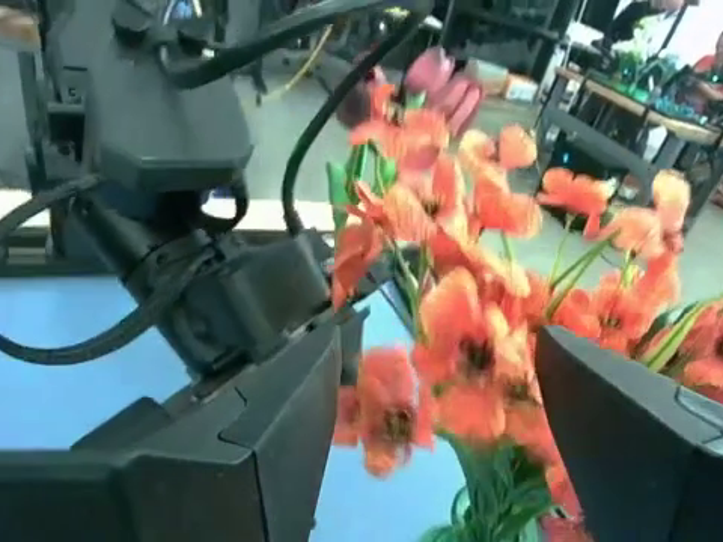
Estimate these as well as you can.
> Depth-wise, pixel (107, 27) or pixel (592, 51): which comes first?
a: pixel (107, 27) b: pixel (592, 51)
a
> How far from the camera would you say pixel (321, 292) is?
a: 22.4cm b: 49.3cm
a
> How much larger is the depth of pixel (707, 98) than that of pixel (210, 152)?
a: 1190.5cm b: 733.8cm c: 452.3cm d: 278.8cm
d
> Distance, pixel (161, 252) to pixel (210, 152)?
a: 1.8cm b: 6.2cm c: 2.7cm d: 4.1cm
b
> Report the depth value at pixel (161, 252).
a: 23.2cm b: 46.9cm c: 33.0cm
a
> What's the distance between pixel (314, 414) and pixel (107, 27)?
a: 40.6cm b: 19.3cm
b
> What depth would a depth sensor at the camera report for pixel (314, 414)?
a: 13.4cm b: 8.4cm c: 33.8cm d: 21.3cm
b
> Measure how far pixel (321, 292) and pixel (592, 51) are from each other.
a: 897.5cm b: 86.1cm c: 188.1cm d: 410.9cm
d
